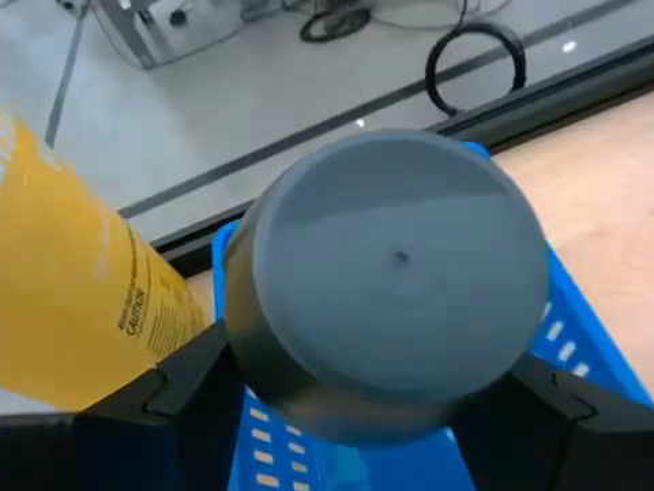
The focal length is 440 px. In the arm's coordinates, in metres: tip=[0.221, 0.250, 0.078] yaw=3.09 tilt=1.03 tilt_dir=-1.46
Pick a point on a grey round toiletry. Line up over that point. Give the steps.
Grey round toiletry: at (398, 273)
Going straight down, the gripper lands at: (338, 327)
Offset right in the image ≈ 0.016 m
Offset up in the image ≈ -0.016 m, after correcting for the viewing angle (in raw pixels, the point is above the landing spot)
Image right, in the arm's axes = (cos(yaw), sin(yaw)) = (cos(3.09), sin(3.09)) = (-0.999, 0.052)
Image up, in the arm's axes = (-sin(yaw), cos(yaw)) = (-0.052, -0.999)
Move = offset right · image right + offset up · image up = 0.016 · (-0.999, 0.052) + (-0.016) · (-0.052, -0.999) = (-0.015, 0.017) m
New position = tip + move = (0.221, 0.250) + (-0.015, 0.017) = (0.206, 0.267) m
Length of the move = √((-0.015)² + 0.017²) = 0.023 m
Already lined up (within 0.02 m)? 0.023 ≥ 0.02, so no
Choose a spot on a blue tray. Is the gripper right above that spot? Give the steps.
Blue tray: at (581, 355)
Going straight down, the gripper lands at: (338, 327)
Offset right in the image ≈ 0.065 m
Offset up in the image ≈ 0.003 m
Image right, in the arm's axes = (cos(yaw), sin(yaw)) = (cos(3.09), sin(3.09)) = (-0.999, 0.052)
Image up, in the arm's axes = (-sin(yaw), cos(yaw)) = (-0.052, -0.999)
Move = offset right · image right + offset up · image up = 0.065 · (-0.999, 0.052) + 0.003 · (-0.052, -0.999) = (-0.065, 0.000) m
New position = tip + move = (0.221, 0.250) + (-0.065, 0.000) = (0.156, 0.250) m
Length of the move = √((-0.065)² + 0.000²) = 0.065 m
Lined up (within 0.02 m)? 0.065 ≥ 0.02, so no
